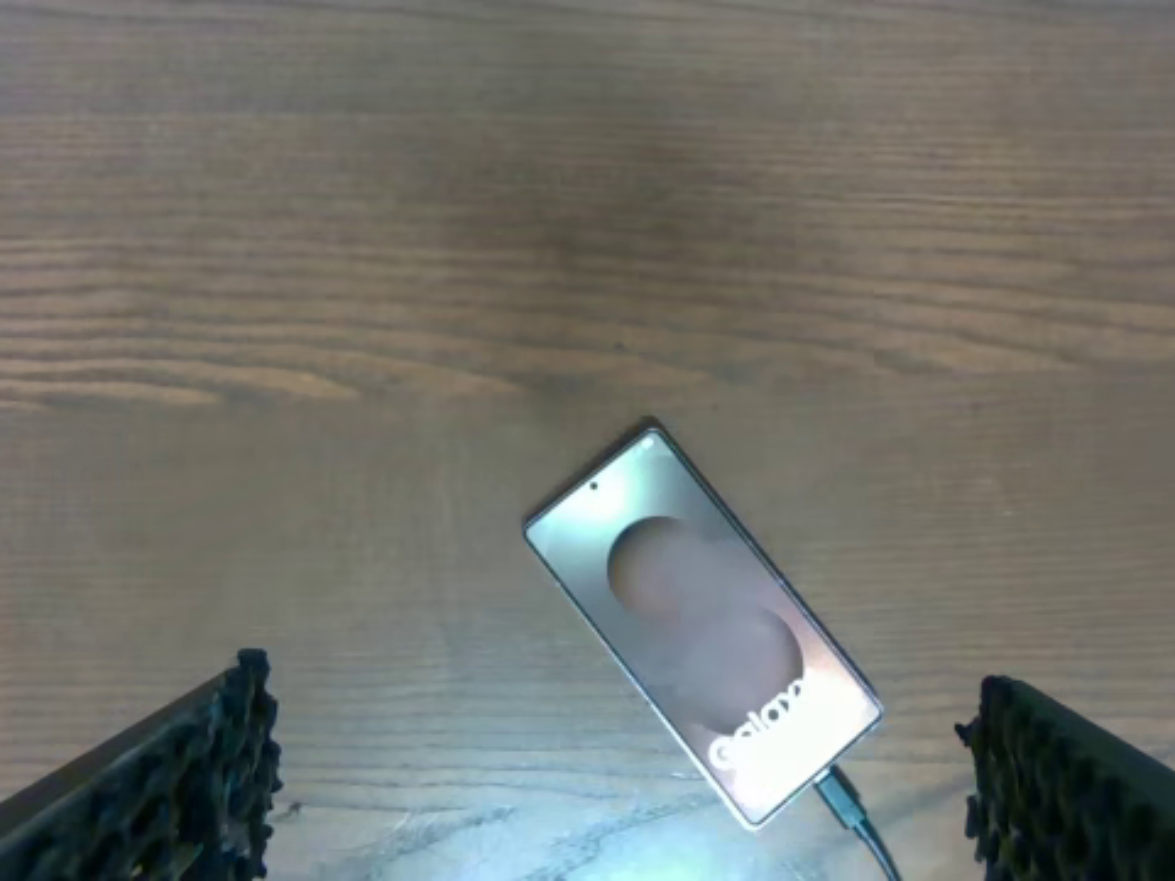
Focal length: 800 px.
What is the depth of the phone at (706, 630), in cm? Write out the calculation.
Actual span ≈ 16.5 cm
Edge pixels: (581, 473), (821, 773)
Span in the image = √((821 − 581)² + (773 − 473)²) = 384 px
Depth = focal length × actual span ÷ span in the image = 800 × 16.5 ÷ 384 = 34.4 cm
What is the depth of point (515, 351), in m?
0.371
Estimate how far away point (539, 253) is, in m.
0.380
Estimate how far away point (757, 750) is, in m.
0.341
